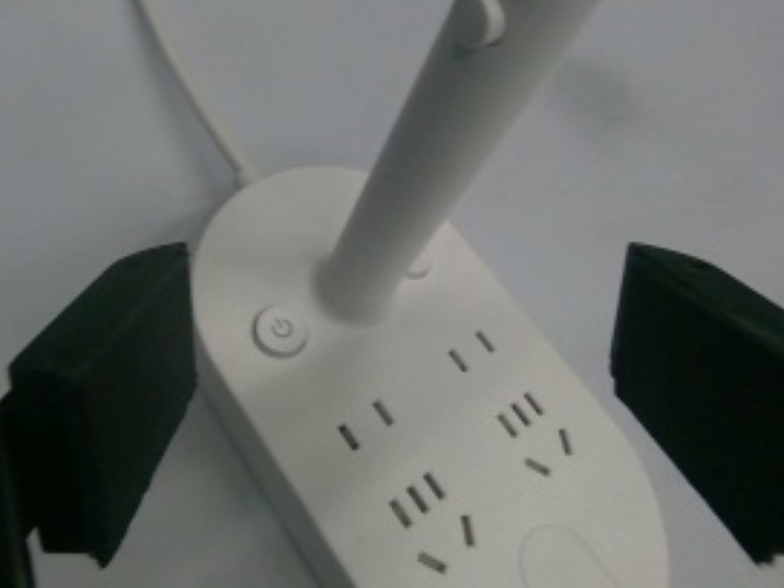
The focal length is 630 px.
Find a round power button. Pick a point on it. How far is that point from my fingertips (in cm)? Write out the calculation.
Where the fingertips would meet: at (402, 284), depth ≈ 11.4 cm
Round power button: at (283, 332), depth ≈ 18.2 cm
Ahead = object depth − fingertip depth = 18.2 − 11.4 = 6.8 cm
Right of the fingertips ≈ -2.9 cm
Down from the fingertips ≈ 1.9 cm
Total distance = √(ahead² + right² + down²) = √(6.8² + (-2.9)² + 1.9²) = 7.6 cm
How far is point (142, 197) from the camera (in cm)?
23.2
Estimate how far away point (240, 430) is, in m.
0.180
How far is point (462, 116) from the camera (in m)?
0.121
